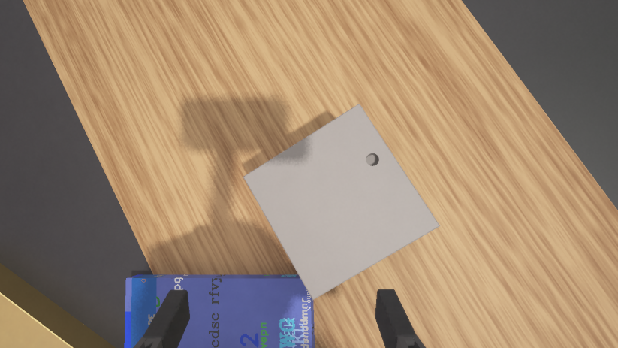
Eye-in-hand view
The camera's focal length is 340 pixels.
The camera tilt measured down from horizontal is 80°.
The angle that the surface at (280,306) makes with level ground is 0°.
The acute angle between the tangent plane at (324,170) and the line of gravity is 90°.
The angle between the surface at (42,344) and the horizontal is 0°.
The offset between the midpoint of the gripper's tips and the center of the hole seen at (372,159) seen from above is 7 cm.
